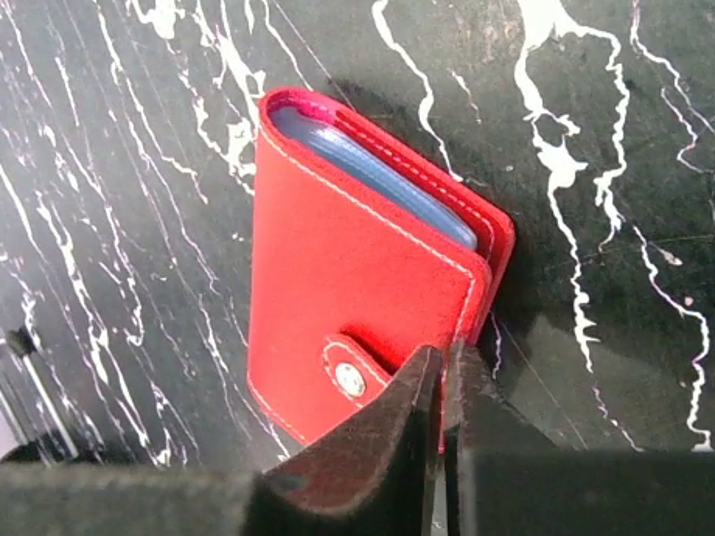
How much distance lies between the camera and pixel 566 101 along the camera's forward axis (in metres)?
0.13

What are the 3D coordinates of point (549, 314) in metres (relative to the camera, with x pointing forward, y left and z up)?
(0.149, -0.044, -0.011)

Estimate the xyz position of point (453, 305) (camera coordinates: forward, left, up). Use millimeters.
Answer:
(139, -20, -8)

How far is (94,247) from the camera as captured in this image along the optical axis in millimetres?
345

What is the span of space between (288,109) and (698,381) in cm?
10.9

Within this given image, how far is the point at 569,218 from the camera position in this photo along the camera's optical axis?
0.14 metres

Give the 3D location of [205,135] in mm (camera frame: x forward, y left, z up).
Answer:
(231, 48, 43)

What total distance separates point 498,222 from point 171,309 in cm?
19.7

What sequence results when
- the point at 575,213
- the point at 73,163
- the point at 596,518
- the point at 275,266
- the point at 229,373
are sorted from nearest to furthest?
1. the point at 596,518
2. the point at 575,213
3. the point at 275,266
4. the point at 229,373
5. the point at 73,163

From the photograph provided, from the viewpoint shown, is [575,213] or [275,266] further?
[275,266]

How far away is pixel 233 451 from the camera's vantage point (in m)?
0.32

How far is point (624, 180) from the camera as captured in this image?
0.12 metres

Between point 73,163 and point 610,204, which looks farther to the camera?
point 73,163

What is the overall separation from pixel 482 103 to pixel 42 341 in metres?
0.43

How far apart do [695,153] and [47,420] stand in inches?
22.60

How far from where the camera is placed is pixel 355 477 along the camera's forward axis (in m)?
0.08

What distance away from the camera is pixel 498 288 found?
154 millimetres

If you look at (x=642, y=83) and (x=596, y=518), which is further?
(x=642, y=83)

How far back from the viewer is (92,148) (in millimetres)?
301

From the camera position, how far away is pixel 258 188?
167mm

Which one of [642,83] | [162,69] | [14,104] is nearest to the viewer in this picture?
[642,83]

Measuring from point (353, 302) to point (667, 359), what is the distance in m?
0.07
